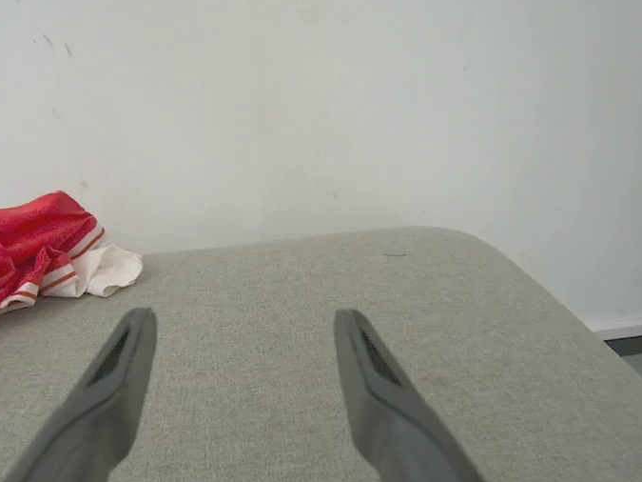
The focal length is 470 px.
In the real scene, the spot at (609, 91) and the spot at (171, 389) are separated by 59.2 centimetres, point to point.
The spot at (171, 389) is at a depth of 29.1 centimetres.
The distance separating the spot at (203, 355) and the spot at (64, 342) is roughly 11.2 centimetres.
Along the camera's viewing axis, the spot at (460, 241) is 49.4 centimetres out.
The spot at (416, 325) is at a depth of 35.9 centimetres.
The distance separating the spot at (416, 325) and the spot at (468, 411) is roughly 8.3 centimetres.
